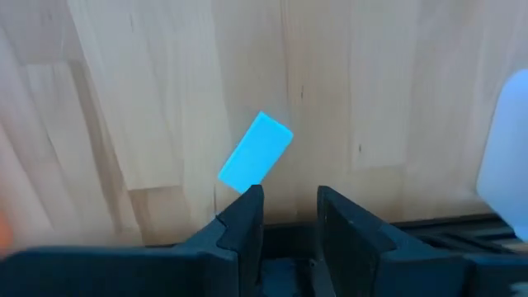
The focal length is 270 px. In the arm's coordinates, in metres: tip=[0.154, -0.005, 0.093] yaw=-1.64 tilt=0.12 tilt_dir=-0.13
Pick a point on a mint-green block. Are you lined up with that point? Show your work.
Mint-green block: pixel (255, 153)
Going straight down, the gripper lands at: (279, 147)
Error right in the image ≈ -0.018 m
Error up in the image ≈ -0.004 m
Image right, in the arm's axes = (cos(yaw), sin(yaw)) = (cos(-1.64), sin(-1.64)) = (-0.069, -0.998)
Image up, in the arm's axes = (-sin(yaw), cos(yaw)) = (0.998, -0.069)
Move = error right × image right + error up × image up = -0.018 × (-0.069, -0.998) + (-0.004) × (0.998, -0.069) = (-0.003, 0.018) m
Target = tip + move = (0.154, -0.005) + (-0.003, 0.018) = (0.151, 0.013) m
Distance to move = √((-0.003)² + 0.018²) = 0.018 m
Lined up (within 0.02 m)? 0.018 < 0.02, so yes
